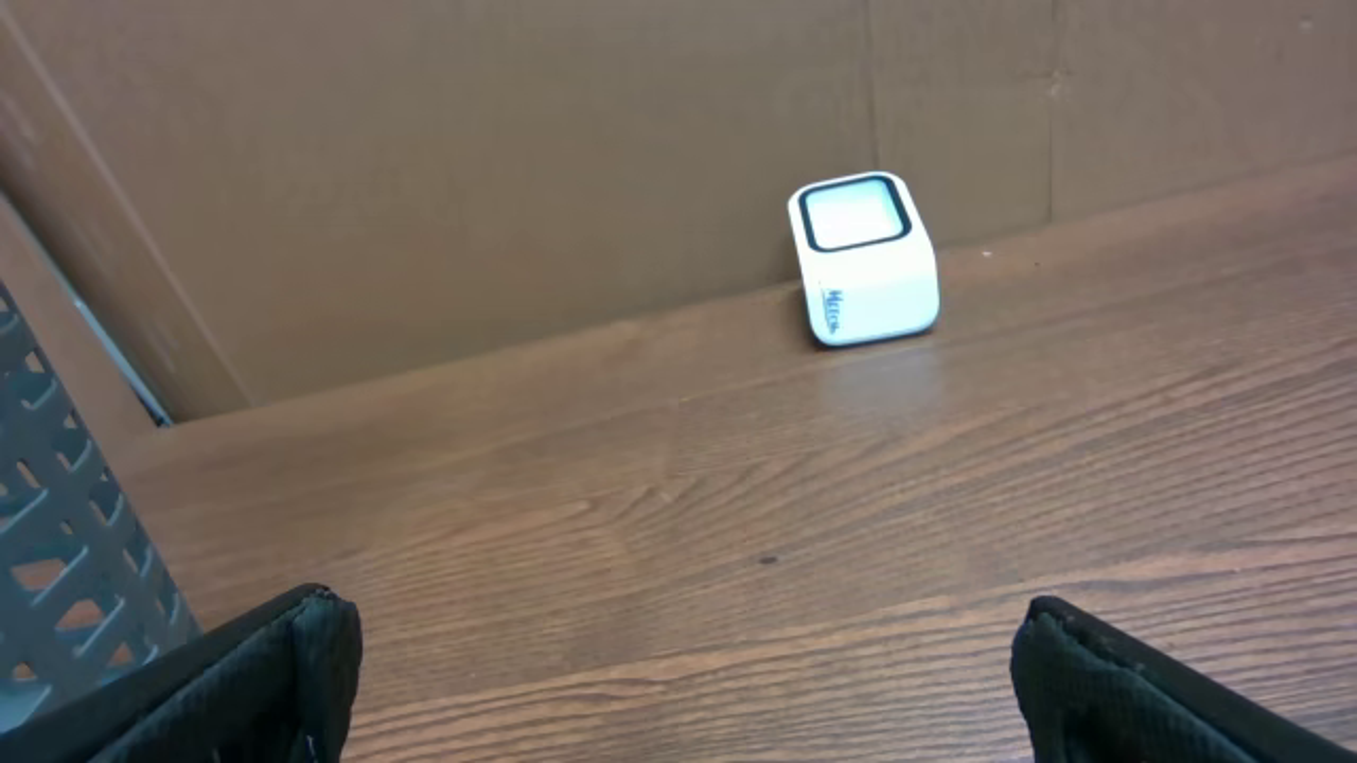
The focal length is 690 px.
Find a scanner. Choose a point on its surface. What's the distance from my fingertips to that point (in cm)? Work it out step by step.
Where the fingertips would meet: at (674, 627), depth ≈ 9.5 cm
Scanner: at (864, 259), depth ≈ 47.0 cm
Ahead = object depth - fingertip depth = 47.0 - 9.5 = 37.5 cm
Right of the fingertips ≈ 12.6 cm
Down from the fingertips ≈ -11.9 cm
Straight-line distance = √(ahead² + right² + down²) = √(37.5² + 12.6² + (-11.9)²) = 41.3 cm
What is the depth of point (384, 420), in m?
0.57
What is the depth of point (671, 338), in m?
0.58
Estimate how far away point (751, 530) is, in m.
0.36
